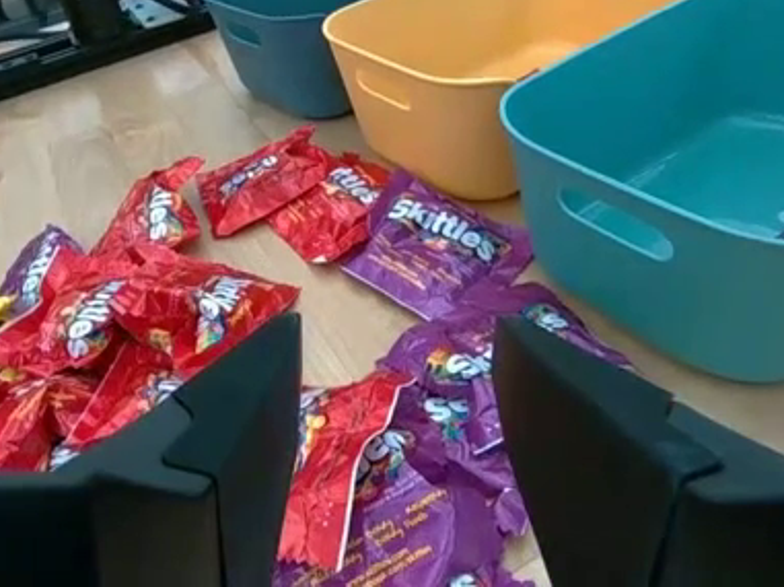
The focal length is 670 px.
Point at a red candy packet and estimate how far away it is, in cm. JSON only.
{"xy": [250, 186], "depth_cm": 38.0}
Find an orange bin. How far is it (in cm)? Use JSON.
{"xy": [443, 40], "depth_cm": 43.9}
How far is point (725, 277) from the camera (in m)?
0.204
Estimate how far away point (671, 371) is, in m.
0.248
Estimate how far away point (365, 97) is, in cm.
36.5
